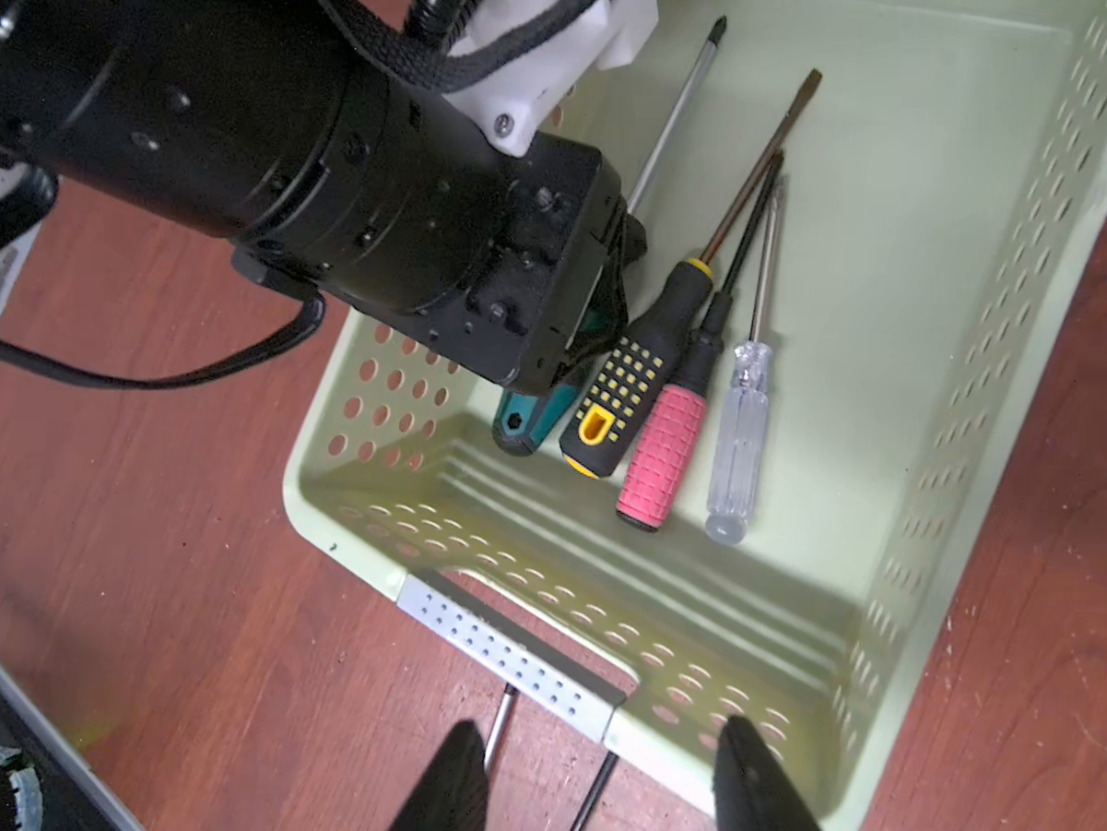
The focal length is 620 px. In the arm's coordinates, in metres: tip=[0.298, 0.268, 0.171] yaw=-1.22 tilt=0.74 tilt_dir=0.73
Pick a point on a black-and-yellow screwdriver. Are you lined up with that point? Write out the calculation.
Black-and-yellow screwdriver: at (638, 369)
Where the gripper would land if it went straight down: (744, 634)
Offset right in the image ≈ -0.036 m
Offset up in the image ≈ 0.096 m
Image right, in the arm's axes = (cos(yaw), sin(yaw)) = (cos(-1.22), sin(-1.22)) = (0.344, -0.939)
Image up, in the arm's axes = (-sin(yaw), cos(yaw)) = (0.939, 0.344)
Move = offset right × image right + offset up × image up = -0.036 × (0.344, -0.939) + 0.096 × (0.939, 0.344) = (0.078, 0.067) m
New position = tip + move = (0.298, 0.268) + (0.078, 0.067) = (0.376, 0.335) m
Distance to move = √(0.078² + 0.067²) = 0.103 m
Lined up (within 0.02 m)? 0.103 ≥ 0.02, so no
